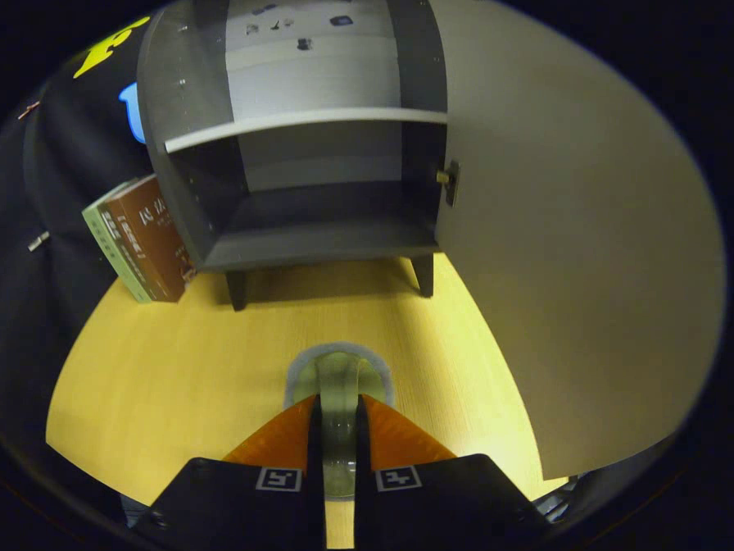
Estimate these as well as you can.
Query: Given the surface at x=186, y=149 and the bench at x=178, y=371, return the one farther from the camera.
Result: The bench at x=178, y=371
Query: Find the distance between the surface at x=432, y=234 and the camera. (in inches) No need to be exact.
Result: Approximately 15 in
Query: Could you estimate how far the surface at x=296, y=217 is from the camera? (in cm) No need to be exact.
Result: Approximately 45 cm
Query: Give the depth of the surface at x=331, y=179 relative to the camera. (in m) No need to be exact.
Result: Approximately 0.60 m
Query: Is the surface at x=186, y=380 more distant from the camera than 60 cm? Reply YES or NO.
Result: NO
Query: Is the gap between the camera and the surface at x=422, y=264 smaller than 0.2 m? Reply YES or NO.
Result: NO
